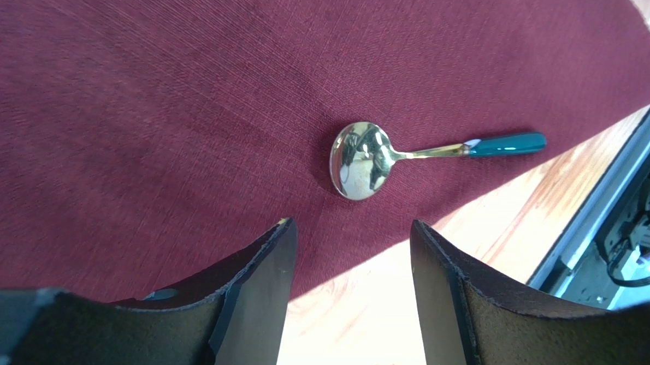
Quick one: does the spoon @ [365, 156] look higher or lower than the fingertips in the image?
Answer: In the image, the spoon @ [365, 156] appears higher than the fingertips.
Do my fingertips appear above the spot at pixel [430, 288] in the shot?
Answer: Yes.
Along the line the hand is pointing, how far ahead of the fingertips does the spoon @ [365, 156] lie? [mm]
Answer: Approx. 47 millimetres.
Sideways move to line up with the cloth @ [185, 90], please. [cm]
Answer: My estimate is 6.7 centimetres left.
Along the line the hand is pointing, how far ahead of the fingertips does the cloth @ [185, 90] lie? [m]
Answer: About 0.037 metres.
